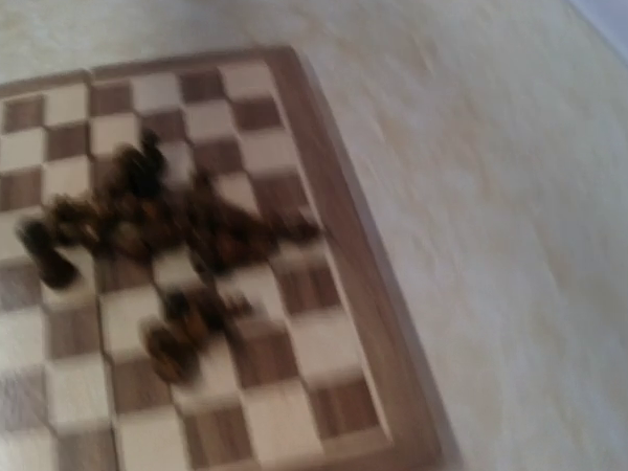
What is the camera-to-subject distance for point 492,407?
27.3 cm

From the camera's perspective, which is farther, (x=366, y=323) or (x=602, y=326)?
(x=602, y=326)

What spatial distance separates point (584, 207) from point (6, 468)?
380 mm

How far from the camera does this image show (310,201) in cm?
29.9

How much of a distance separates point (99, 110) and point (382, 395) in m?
0.239

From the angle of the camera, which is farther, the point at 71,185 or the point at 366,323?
the point at 71,185

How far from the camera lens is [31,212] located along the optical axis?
0.897 ft

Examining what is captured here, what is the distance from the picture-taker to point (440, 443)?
0.237 m

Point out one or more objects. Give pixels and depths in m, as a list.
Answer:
- board [277,405]: 0.237 m

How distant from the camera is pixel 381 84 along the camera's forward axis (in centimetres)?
39.5

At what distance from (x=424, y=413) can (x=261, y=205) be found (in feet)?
0.455

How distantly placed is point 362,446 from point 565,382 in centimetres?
13.4

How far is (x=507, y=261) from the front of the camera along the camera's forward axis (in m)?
0.323

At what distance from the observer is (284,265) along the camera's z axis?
0.275m

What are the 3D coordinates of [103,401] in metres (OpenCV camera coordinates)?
(-0.096, 0.075, 0.227)

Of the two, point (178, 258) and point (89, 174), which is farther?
point (89, 174)

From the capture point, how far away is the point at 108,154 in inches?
11.81

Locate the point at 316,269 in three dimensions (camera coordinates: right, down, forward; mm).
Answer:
(1, 18, 276)
